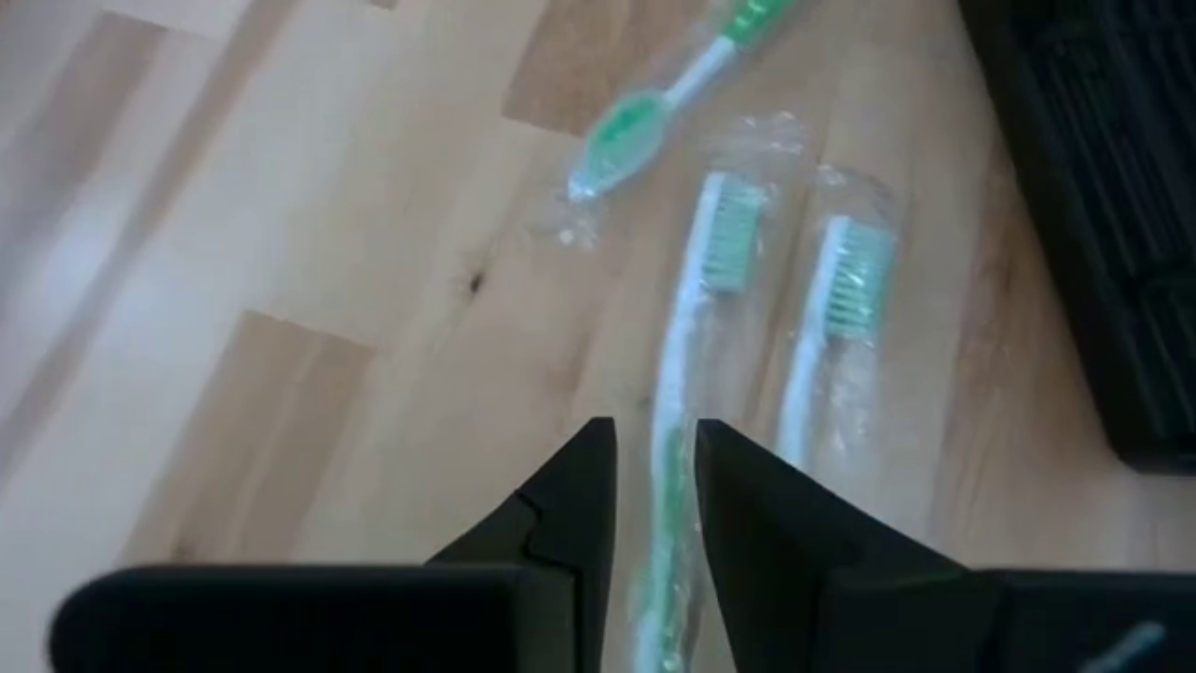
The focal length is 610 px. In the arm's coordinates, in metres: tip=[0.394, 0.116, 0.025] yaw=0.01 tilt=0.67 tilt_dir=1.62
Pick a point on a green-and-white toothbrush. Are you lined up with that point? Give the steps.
Green-and-white toothbrush: pixel (720, 249)
Where the gripper would land if lowered straight down: (646, 465)
Gap right in the image ≈ 0.021 m
Gap up in the image ≈ 0.055 m
Image right, in the arm's axes = (cos(yaw), sin(yaw)) = (cos(0.01), sin(0.01)) = (1.000, 0.010)
Image up, in the arm's axes = (-sin(yaw), cos(yaw)) = (-0.010, 1.000)
Move = gap right × image right + gap up × image up = 0.021 × (1.000, 0.010) + 0.055 × (-0.010, 1.000) = (0.020, 0.055) m
Goal = tip + move = (0.394, 0.116) + (0.020, 0.055) = (0.414, 0.171) m
Distance to move = √(0.020² + 0.055²) = 0.059 m
Lined up (within 0.02 m)? 0.059 ≥ 0.02, so no
